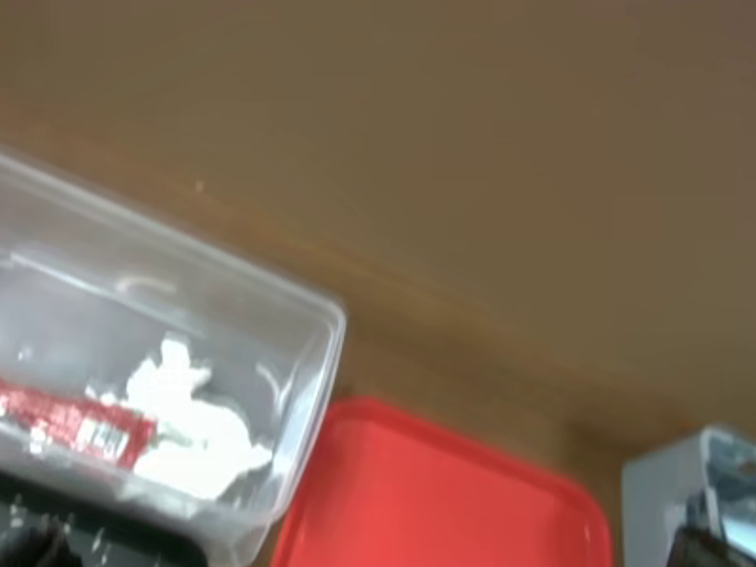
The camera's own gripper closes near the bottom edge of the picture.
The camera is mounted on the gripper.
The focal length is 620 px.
(1) How far must the fingertips go to be at the red wrapper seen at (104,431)?
Options: 8 centimeters | 38 centimeters | 18 centimeters | 83 centimeters
Solution: 38 centimeters
